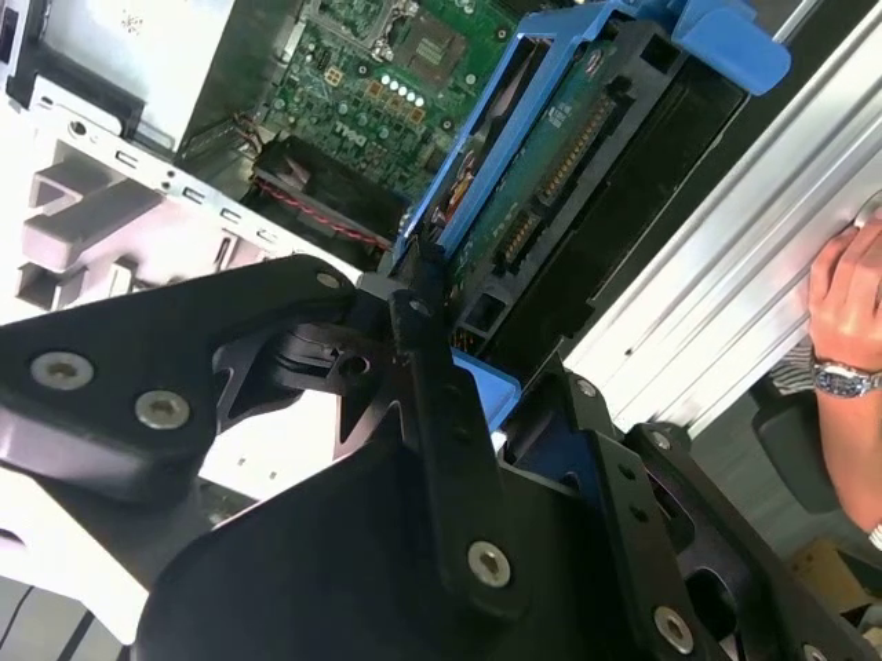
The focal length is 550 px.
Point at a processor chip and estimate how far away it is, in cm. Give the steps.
Location: (433, 47)
Opposite edges: (407, 35), (455, 66)
Apparent size = √((455 − 407)² + (66 − 35)²) = 57 px
Physical size ≈ 4.1 cm
Distance from the camera = focal length × physical size / apparent size = 550 × 4.1 / 57 = 39.6 cm
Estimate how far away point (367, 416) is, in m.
0.11
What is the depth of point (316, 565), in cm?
6.5
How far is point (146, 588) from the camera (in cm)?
6.1
